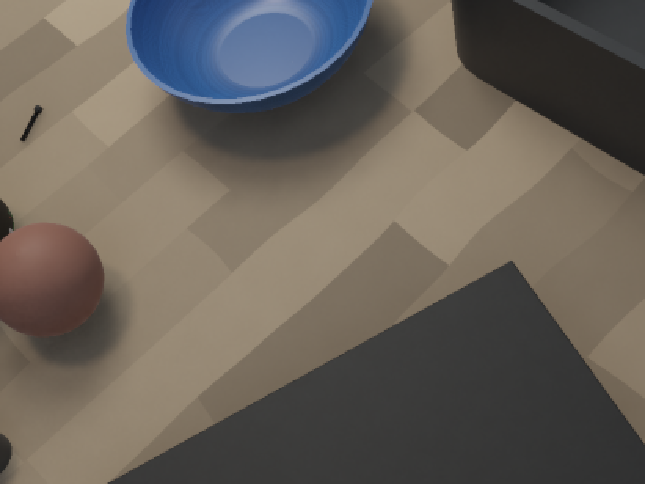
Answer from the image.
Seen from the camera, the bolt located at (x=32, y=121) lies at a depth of 22 in.
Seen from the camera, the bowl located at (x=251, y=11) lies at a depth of 22 in.
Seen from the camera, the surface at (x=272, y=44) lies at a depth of 21 in.
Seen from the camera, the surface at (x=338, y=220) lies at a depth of 19 in.
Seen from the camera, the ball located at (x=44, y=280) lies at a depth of 17 in.
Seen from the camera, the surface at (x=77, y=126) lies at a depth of 21 in.
